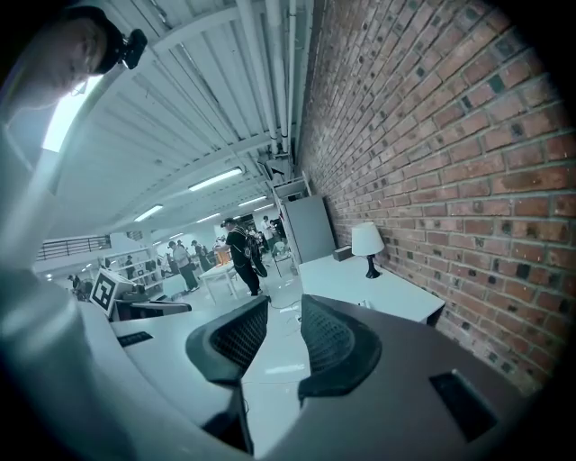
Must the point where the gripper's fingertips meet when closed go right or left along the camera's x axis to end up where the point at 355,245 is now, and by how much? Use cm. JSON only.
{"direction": "right", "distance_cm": 44.5}

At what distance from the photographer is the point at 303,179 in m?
2.290

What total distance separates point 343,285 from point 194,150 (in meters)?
2.865

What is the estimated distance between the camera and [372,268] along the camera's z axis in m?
0.818

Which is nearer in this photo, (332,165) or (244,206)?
(332,165)

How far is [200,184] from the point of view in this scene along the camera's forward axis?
2411mm

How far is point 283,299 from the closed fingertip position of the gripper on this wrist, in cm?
240.3

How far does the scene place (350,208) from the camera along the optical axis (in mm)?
1158

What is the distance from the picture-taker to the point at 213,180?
248.9 cm

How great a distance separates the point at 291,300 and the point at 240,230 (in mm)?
1466

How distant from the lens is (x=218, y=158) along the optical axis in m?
2.180

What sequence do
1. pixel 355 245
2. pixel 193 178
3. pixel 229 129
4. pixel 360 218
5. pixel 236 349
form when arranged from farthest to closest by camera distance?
pixel 193 178, pixel 229 129, pixel 360 218, pixel 355 245, pixel 236 349

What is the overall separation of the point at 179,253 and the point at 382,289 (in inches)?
187.81

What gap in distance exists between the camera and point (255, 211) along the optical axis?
12.385 ft

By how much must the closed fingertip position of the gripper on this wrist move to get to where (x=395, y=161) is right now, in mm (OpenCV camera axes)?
(519, -373, 398)

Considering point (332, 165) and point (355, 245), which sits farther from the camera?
point (332, 165)

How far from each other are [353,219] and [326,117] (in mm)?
931

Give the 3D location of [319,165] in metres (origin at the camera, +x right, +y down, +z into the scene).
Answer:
(0.406, -0.793, 1.570)

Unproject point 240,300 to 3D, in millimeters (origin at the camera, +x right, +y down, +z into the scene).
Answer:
(-930, 1425, 2483)

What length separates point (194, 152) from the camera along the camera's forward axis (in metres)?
1.960

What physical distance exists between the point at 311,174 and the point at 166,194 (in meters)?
3.247

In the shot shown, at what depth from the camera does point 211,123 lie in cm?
151.3

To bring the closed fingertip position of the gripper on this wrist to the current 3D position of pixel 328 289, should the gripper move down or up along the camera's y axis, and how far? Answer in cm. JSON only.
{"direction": "down", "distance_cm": 35.8}

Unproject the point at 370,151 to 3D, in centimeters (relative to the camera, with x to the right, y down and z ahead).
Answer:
(47.9, -44.7, 65.2)

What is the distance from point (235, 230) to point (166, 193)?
206.1 cm

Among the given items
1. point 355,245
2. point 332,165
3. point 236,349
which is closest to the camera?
point 236,349

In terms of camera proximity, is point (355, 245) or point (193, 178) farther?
point (193, 178)
